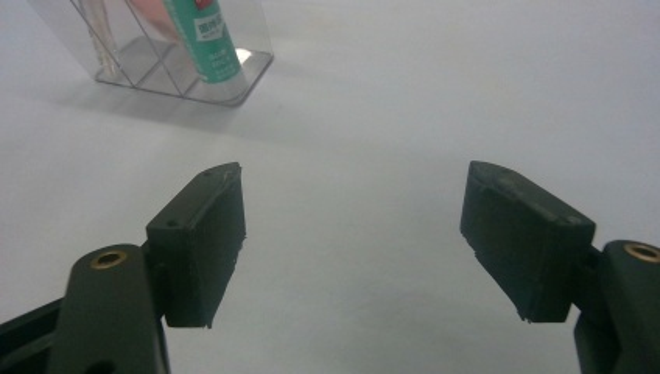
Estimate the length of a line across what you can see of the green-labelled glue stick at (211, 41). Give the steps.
Actual size ≈ 2.5 cm
Edges: (189, 53), (228, 34)
Size in the image = √((228 - 189)² + (53 - 34)²) = 43 px
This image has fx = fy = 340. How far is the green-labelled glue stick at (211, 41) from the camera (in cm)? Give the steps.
Distance from the camera = focal length × actual size / size in the image = 340 × 2.5 / 43 = 19.8 cm
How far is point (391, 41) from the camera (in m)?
0.243
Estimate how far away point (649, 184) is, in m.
0.160
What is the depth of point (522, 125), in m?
0.188
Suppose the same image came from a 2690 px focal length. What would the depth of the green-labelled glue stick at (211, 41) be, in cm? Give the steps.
Distance from the camera = focal length × actual size / size in the image = 2690 × 2.5 / 43 = 156.4 cm
